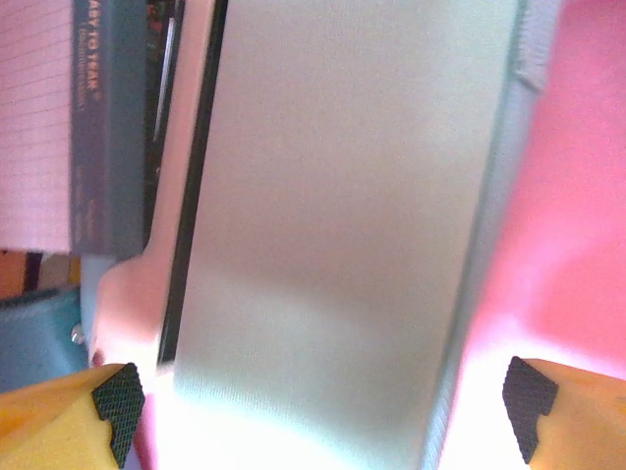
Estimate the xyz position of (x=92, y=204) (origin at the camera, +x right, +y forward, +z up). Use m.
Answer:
(-0.064, 0.113, 0.009)

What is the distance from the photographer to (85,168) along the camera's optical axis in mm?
114

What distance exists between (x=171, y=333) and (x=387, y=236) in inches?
3.12

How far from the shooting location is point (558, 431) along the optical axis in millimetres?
73

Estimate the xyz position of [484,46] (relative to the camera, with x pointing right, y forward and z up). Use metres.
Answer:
(0.034, 0.077, 0.037)

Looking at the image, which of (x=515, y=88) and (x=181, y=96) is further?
(x=181, y=96)

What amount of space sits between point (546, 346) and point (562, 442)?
45mm

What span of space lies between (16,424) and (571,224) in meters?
0.14

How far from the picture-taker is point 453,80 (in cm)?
7.9

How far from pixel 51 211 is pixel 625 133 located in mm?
165

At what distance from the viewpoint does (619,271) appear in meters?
0.10

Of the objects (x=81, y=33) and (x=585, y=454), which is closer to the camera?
(x=585, y=454)

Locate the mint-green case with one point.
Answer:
(343, 197)

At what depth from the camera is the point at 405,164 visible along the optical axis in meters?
0.08

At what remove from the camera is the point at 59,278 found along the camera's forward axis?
0.482 ft

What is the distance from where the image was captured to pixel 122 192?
11.4 centimetres

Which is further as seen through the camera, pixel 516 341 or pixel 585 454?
pixel 516 341

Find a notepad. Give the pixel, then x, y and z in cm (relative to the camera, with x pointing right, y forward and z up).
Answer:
(102, 136), at (-6.0, 11.0, 2.8)

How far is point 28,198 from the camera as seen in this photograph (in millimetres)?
127
